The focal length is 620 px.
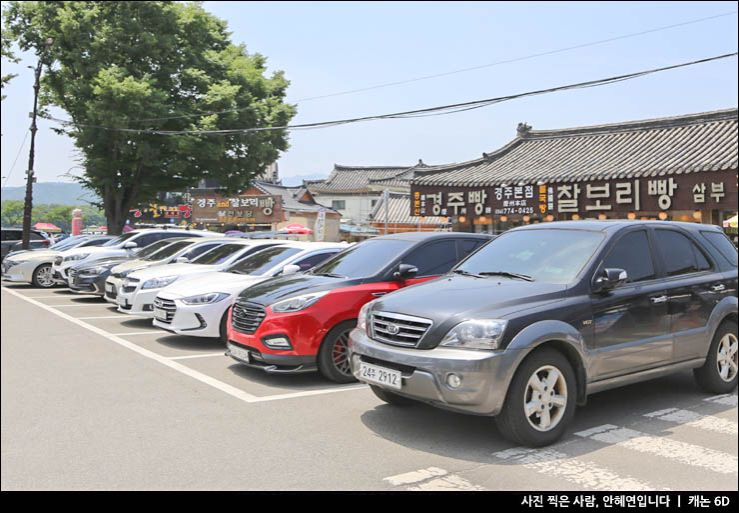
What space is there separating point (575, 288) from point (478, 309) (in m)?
0.90

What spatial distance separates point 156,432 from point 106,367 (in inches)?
115

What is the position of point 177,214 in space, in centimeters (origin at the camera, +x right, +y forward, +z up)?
(-2069, 6669, 452)

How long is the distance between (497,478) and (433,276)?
3595 millimetres

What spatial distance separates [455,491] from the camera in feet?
12.3

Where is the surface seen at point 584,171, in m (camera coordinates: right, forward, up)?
(6.73, 19.38, 2.65)

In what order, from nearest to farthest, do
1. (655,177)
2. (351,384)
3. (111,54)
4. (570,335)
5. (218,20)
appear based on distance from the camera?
(570,335) → (351,384) → (655,177) → (111,54) → (218,20)

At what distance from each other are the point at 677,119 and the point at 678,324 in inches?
682

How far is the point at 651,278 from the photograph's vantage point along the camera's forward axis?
548 cm

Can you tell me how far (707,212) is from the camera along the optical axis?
53.1 ft

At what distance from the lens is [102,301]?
1501 centimetres

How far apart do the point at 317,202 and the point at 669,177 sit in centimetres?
4832

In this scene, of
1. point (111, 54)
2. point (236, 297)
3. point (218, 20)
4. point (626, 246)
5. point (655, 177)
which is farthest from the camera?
point (218, 20)

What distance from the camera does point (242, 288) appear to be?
344 inches

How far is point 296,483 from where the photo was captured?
12.6ft

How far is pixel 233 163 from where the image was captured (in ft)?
88.8

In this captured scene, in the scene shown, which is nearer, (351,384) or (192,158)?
(351,384)

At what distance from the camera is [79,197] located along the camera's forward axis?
27750 millimetres

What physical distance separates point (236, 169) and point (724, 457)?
81.8 ft

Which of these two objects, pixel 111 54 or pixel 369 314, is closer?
pixel 369 314

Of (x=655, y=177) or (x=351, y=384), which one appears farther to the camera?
(x=655, y=177)

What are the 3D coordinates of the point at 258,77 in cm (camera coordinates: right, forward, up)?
(-506, 2814, 812)

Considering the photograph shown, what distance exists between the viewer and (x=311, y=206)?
59.3 m
